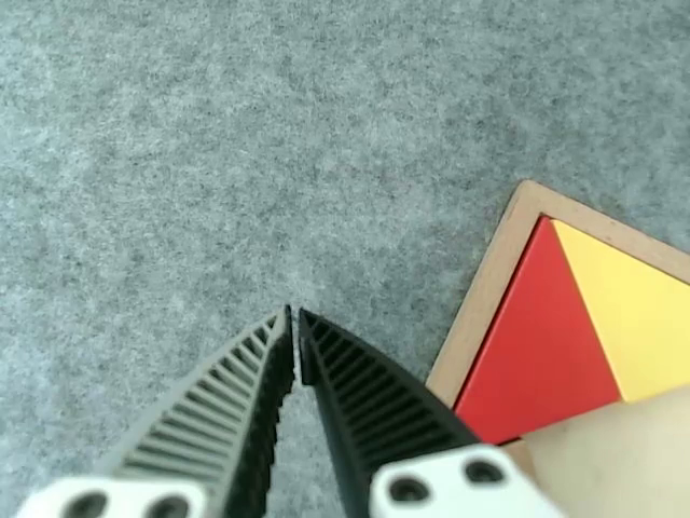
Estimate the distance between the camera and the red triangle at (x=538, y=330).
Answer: 0.170 metres
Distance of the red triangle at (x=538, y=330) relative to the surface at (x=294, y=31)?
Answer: 0.151 metres
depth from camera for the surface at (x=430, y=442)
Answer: 0.082 metres
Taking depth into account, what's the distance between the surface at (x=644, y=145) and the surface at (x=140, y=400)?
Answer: 0.216 metres
